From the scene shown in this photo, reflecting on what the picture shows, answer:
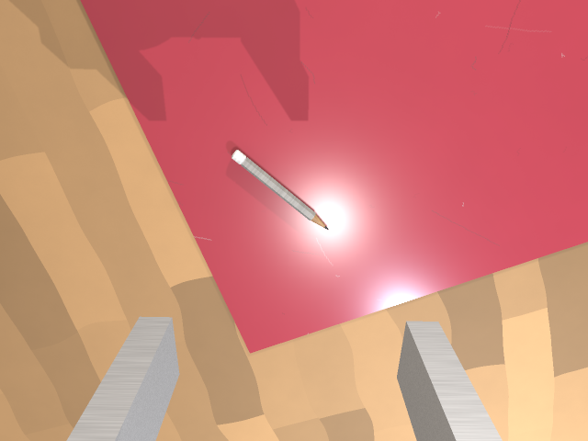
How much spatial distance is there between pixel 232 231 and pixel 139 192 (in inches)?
2.86

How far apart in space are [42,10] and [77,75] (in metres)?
0.04

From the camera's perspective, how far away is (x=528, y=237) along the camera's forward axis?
30.0 centimetres

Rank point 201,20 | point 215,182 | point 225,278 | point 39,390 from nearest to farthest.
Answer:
point 201,20 < point 215,182 < point 225,278 < point 39,390

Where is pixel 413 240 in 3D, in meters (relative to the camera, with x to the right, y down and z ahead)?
(0.093, 0.015, 0.296)

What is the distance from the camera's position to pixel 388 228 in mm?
292

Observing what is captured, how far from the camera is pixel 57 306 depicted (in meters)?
0.30

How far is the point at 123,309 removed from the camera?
0.31 m

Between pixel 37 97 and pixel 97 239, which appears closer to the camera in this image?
pixel 37 97

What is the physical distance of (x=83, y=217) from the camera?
281mm

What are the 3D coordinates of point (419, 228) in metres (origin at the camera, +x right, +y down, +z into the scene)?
(0.096, 0.006, 0.293)

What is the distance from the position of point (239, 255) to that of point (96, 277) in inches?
4.41

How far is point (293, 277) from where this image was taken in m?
0.30

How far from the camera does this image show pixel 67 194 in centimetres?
27.6

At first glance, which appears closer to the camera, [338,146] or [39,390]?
[338,146]

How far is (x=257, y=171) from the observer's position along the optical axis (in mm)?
267

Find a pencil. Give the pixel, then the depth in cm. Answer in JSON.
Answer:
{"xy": [277, 187], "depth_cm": 27.2}

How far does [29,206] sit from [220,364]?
192mm
